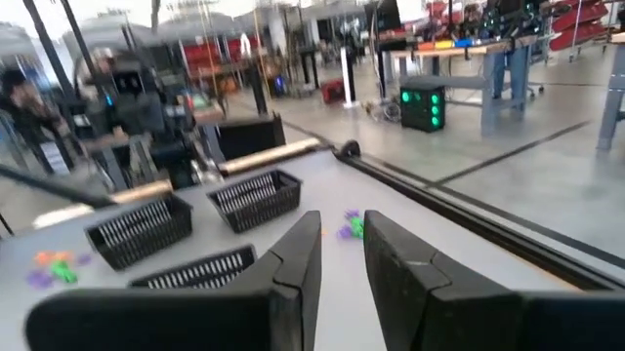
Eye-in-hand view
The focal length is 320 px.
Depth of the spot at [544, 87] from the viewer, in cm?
I'd say 410.0 cm.
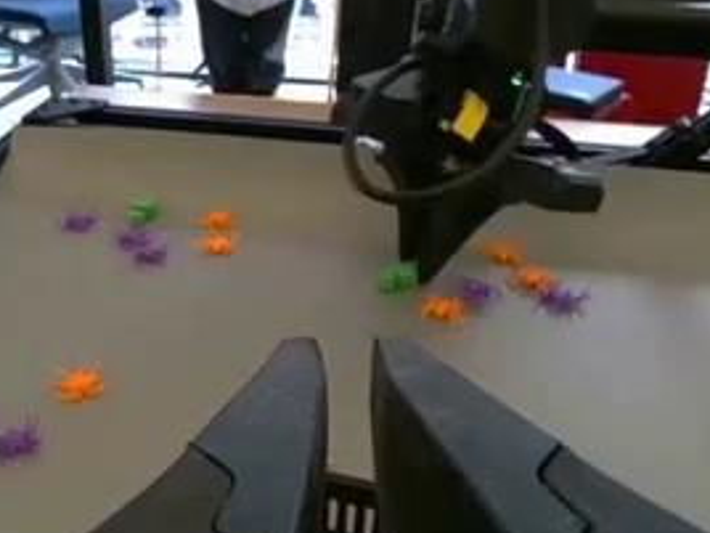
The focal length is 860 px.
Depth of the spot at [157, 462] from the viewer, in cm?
I'd say 41.6 cm.
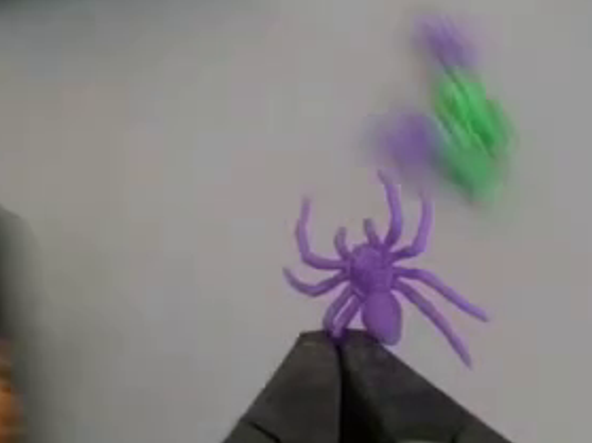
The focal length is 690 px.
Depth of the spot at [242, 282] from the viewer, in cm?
I'd say 22.5 cm.
